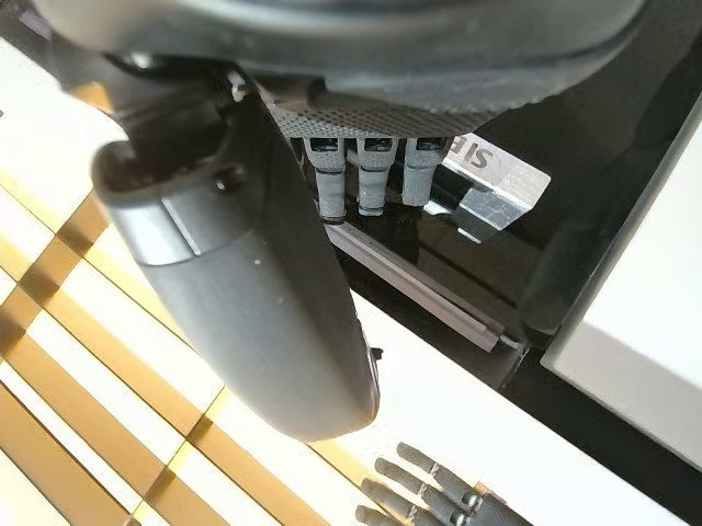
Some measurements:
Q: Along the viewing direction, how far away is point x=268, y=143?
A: 0.062 m.
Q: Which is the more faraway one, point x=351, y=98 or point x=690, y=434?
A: Point x=690, y=434.
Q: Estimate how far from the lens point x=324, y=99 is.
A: 0.063 m.
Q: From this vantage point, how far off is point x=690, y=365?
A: 0.173 m.
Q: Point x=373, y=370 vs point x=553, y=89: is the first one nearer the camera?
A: No.
